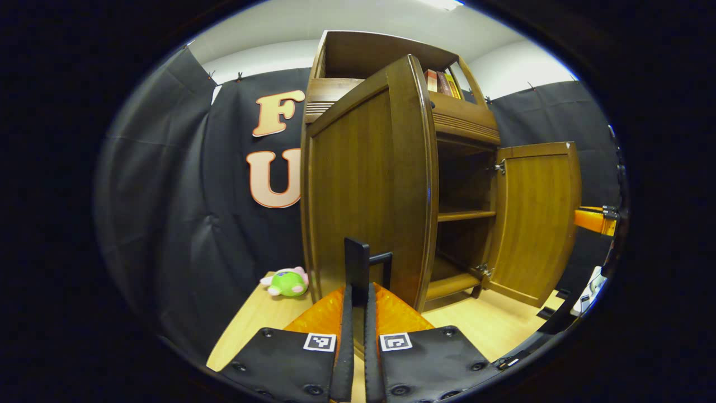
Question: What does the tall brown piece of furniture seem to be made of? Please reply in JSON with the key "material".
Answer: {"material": "wood"}

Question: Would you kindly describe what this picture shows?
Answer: A fisheye view shows a gripper in front of a brown wooden cabinet with open doors, with black curtains, large letters and a small pink and green toy nearby.

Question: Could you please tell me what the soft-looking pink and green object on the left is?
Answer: A plush toy

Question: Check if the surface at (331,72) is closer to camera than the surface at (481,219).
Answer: No

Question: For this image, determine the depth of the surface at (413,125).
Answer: It's about 0.136 metres away.

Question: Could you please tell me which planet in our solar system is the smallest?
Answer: Mercury

